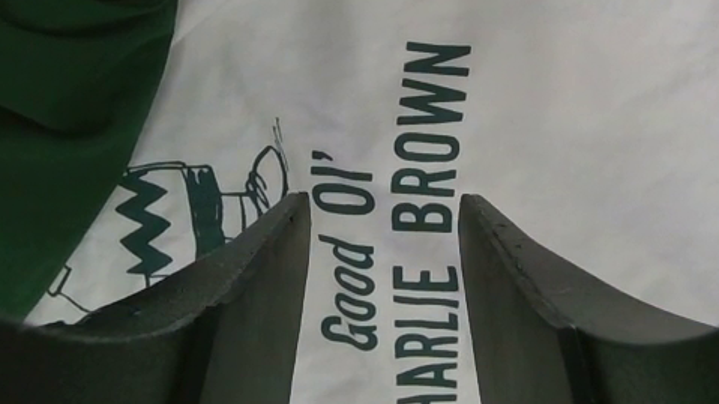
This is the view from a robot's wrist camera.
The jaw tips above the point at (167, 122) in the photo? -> No.
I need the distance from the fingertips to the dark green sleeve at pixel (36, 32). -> That's about 14.3 cm.
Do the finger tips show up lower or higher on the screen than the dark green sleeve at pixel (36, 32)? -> In the picture, the finger tips appear lower than the dark green sleeve at pixel (36, 32).
